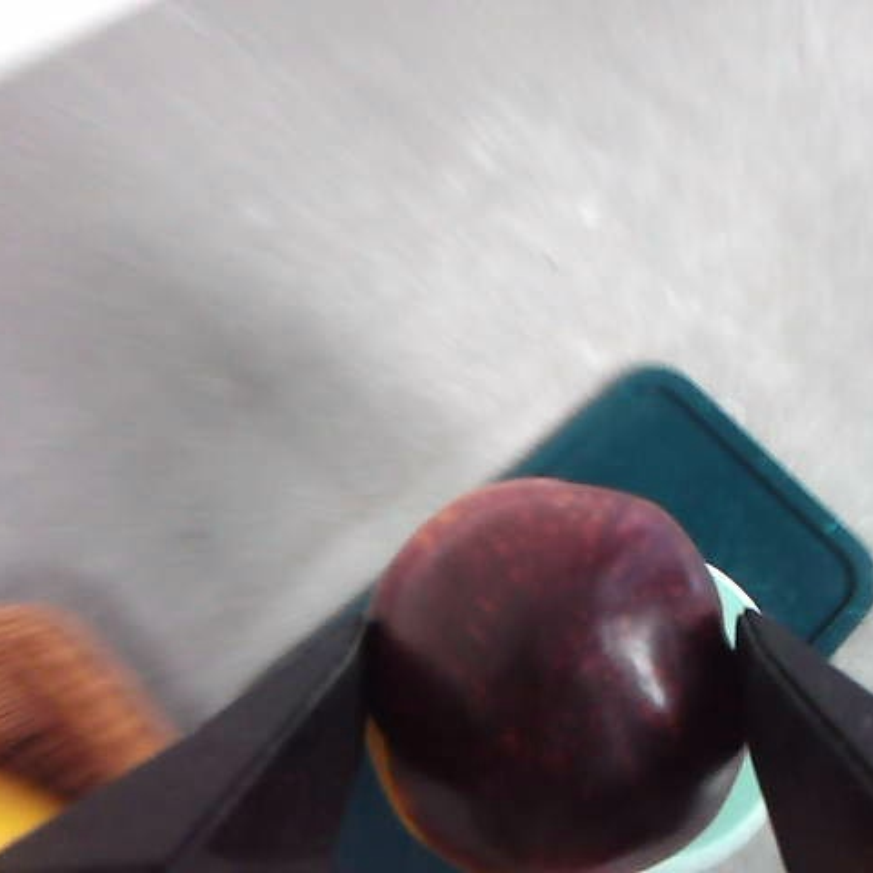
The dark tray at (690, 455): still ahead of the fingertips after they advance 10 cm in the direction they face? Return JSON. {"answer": true}
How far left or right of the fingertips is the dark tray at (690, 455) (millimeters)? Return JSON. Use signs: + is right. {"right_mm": 66}
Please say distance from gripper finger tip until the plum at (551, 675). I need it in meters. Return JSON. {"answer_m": 0.02}
